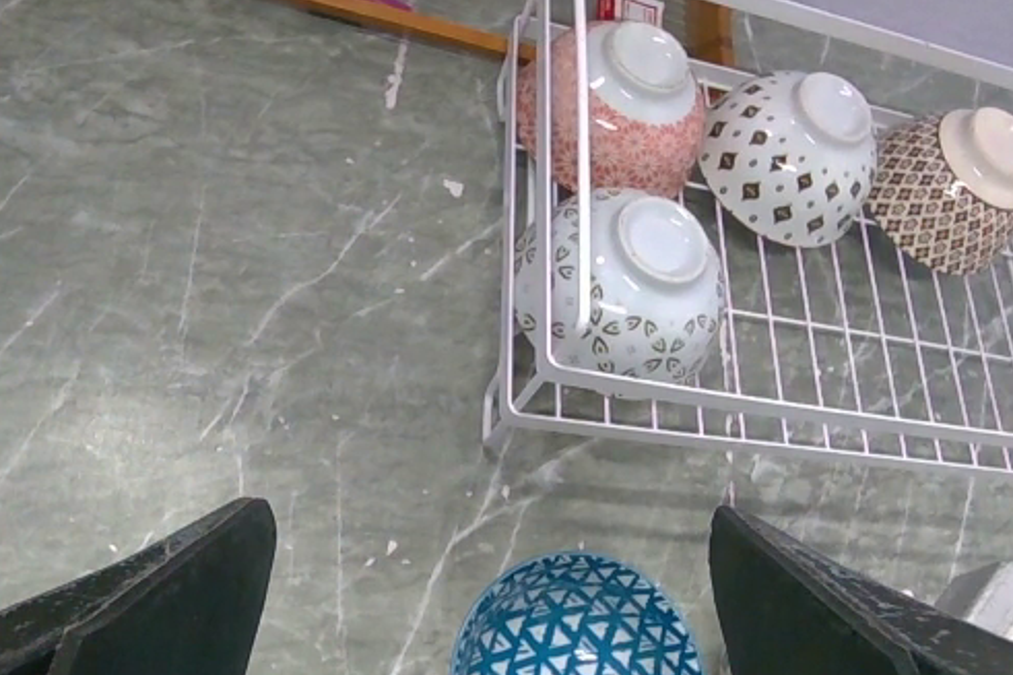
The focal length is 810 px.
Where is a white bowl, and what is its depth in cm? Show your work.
Pixel: (789, 159)
Edge pixels: (788, 73), (788, 244)
Apparent span = 244 - 73 = 171 px
Actual span ≈ 9.7 cm
Distance = focal length × actual span / apparent span = 810 × 9.7 / 171 = 45.9 cm
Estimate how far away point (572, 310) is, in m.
0.381
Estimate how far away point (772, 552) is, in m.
0.116
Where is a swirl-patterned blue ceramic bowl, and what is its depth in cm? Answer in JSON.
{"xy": [576, 669], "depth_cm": 36.8}
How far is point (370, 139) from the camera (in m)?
0.479
